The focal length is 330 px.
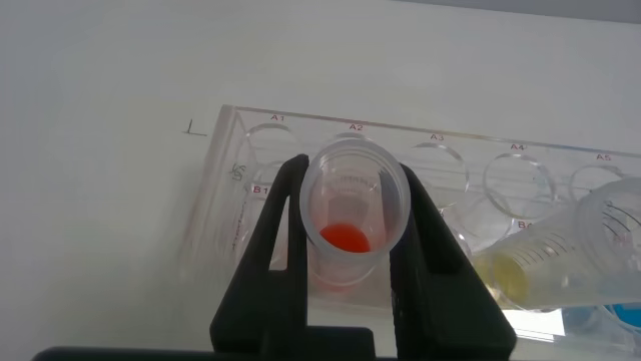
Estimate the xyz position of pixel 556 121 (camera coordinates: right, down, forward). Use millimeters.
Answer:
(174, -45, 235)

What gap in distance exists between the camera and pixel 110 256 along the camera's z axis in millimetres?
198

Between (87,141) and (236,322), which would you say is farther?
(87,141)

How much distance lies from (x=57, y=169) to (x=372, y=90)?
0.230m

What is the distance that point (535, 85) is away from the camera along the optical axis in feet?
0.812

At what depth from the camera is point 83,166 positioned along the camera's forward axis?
0.222 metres

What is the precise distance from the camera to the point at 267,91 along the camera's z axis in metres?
0.246

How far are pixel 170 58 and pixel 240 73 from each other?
0.061 m

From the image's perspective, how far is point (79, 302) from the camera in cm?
18.7

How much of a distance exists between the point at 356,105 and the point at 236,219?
118 millimetres

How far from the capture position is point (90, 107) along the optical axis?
241mm

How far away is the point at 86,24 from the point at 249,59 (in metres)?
0.149

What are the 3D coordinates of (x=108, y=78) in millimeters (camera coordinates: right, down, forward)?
(-164, -82, 252)

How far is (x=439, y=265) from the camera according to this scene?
0.261 ft

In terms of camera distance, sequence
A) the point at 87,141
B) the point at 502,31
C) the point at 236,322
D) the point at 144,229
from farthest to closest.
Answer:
the point at 502,31
the point at 87,141
the point at 144,229
the point at 236,322

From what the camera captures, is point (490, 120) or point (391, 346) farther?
point (490, 120)

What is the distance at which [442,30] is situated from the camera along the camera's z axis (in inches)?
10.65
